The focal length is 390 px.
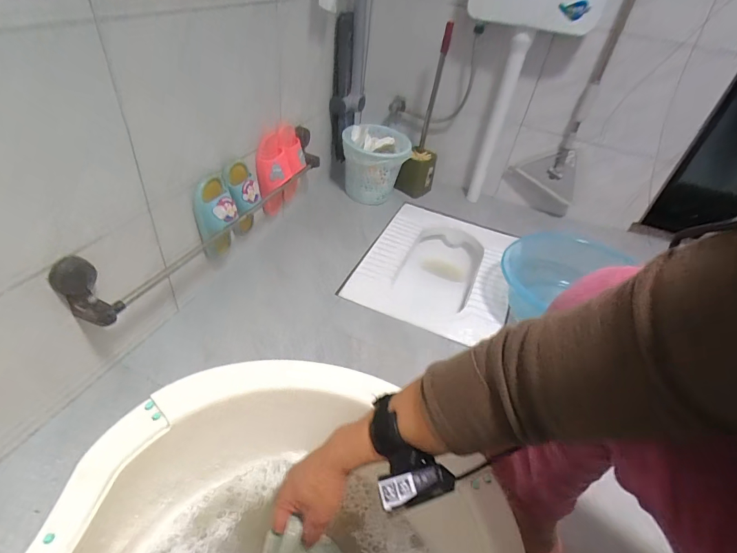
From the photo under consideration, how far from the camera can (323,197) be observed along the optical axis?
128.0 centimetres

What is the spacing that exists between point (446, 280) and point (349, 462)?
0.944 metres

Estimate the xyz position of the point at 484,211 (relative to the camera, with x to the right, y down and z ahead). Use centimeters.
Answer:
(43.3, -24.4, 147.4)

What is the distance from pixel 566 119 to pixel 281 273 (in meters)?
1.064

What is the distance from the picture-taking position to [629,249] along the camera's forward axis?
143.6 cm

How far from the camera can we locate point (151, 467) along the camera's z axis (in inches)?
20.10

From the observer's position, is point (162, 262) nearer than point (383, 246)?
Yes

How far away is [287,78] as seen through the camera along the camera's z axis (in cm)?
106.8

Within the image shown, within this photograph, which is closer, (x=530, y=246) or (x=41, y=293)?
(x=41, y=293)

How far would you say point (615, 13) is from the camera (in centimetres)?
113.8

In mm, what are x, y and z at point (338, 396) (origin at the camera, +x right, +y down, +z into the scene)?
(-43, 174, 569)

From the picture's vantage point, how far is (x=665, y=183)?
4.395 ft

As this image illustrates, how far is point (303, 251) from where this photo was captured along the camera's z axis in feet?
3.649

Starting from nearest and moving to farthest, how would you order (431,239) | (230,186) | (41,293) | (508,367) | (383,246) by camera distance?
(508,367) < (41,293) < (230,186) < (383,246) < (431,239)

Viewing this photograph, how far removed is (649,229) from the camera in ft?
4.620

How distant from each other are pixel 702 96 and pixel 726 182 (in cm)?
45.3

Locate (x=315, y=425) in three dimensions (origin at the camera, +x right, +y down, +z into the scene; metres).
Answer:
(-0.082, 0.229, 0.603)

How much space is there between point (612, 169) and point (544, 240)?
1.227ft

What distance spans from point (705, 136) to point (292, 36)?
133.5cm

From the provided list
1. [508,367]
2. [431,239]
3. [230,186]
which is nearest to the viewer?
[508,367]

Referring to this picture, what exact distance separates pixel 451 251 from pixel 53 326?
43.61 inches

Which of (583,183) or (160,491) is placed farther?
(583,183)

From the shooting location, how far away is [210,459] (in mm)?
566
